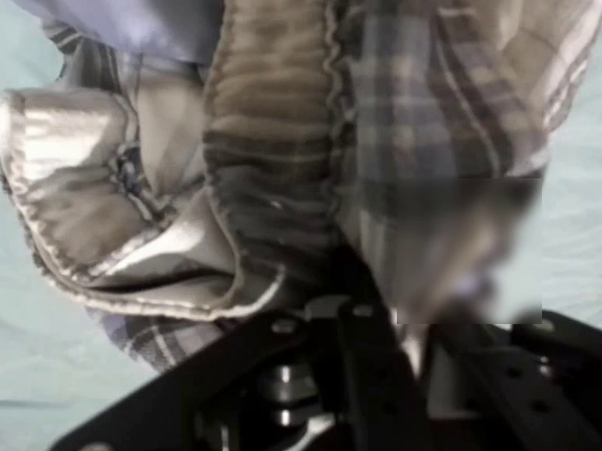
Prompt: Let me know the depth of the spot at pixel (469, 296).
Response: 129mm

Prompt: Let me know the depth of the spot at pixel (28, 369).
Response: 730mm

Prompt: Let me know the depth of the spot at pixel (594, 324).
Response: 900mm

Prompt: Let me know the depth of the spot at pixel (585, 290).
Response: 803mm

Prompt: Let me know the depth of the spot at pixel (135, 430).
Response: 88mm

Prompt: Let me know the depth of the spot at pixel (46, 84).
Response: 410mm

